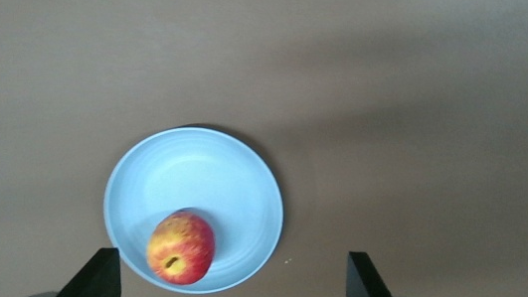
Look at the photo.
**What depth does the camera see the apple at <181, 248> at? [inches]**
15.6 in.

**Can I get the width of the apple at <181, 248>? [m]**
About 0.070 m, judging by the image.

